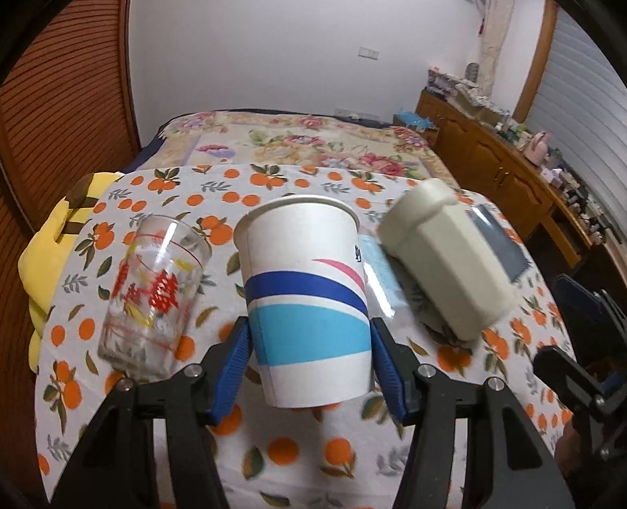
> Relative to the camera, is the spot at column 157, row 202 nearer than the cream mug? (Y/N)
N
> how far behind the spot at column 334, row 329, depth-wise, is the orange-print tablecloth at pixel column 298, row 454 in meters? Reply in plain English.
How much farther the orange-print tablecloth at pixel column 298, row 454 is than the spot at column 334, row 329 from the camera: 0.034 m.
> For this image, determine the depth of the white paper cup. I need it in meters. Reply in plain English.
The photo places the white paper cup at a depth of 0.091 m.
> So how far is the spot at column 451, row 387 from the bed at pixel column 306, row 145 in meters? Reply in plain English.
The bed at pixel column 306, row 145 lies at a distance from the spot at column 451, row 387 of about 1.008 m.
